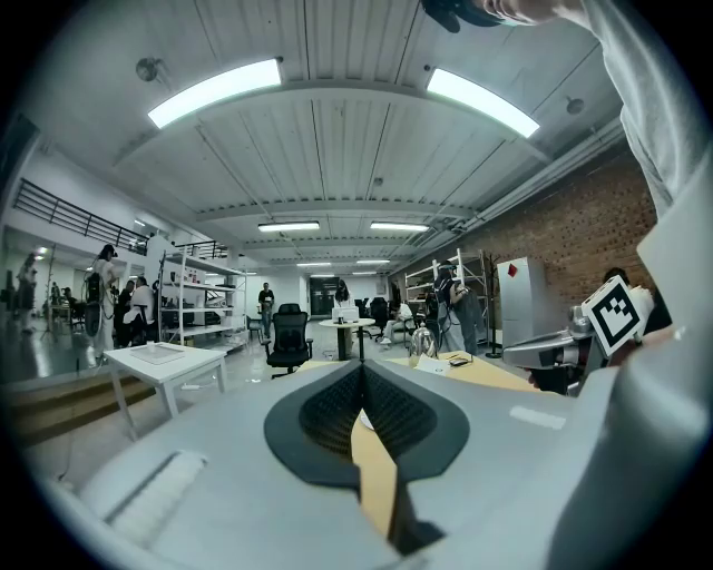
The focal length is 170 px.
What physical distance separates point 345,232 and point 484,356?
13.229 ft

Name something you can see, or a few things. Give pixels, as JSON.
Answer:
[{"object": "plate", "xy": [364, 419]}]

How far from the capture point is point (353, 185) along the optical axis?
7.900 ft

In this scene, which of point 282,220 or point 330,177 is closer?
point 330,177

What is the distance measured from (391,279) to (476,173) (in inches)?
151.88

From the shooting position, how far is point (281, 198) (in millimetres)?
2559

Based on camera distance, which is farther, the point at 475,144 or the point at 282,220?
the point at 282,220

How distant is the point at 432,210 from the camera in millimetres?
2896

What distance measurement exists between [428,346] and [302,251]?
15.863 feet

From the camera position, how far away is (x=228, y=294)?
11.768ft

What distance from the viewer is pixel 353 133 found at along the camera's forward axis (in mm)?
1469

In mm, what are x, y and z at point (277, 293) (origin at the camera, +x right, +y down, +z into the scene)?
(-2475, 358, 4820)

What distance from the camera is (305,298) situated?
5044mm

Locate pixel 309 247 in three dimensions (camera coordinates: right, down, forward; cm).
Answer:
(-142.3, -96.8, 461.6)

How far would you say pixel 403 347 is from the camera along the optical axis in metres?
3.439

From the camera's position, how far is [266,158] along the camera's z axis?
166.6 centimetres

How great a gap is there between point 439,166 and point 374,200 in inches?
48.10

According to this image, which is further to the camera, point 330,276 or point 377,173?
point 330,276
